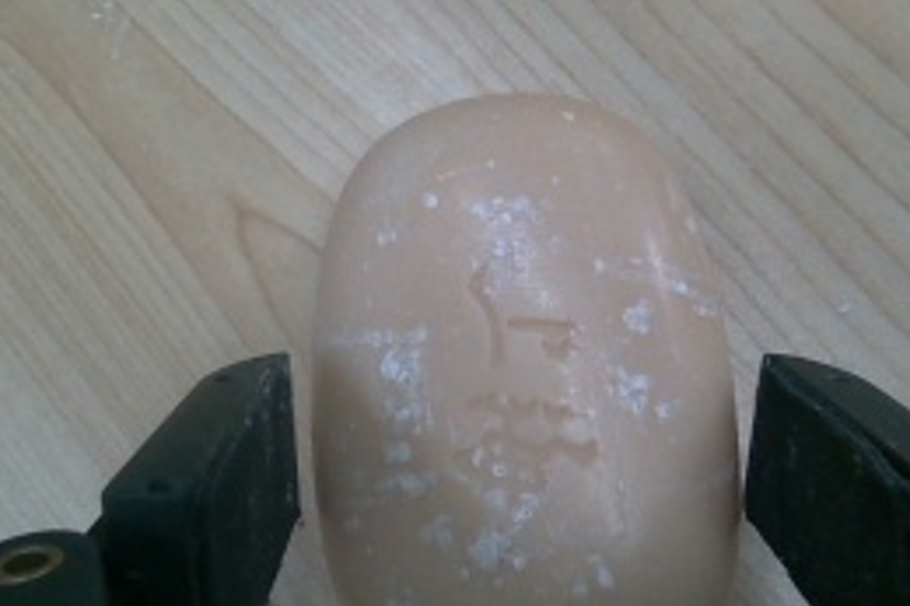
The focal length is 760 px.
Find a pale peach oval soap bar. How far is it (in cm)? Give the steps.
Pixel: (523, 436)
Opposite edges: (316, 418), (733, 418)
Size in the image = 733 − 316 = 417 px
Physical size ≈ 4.7 cm
Distance from the camera = focal length × physical size ÷ size in the image = 760 × 4.7 ÷ 417 = 8.6 cm
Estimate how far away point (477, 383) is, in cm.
8.1
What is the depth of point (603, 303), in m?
0.08
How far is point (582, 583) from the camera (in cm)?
7.8
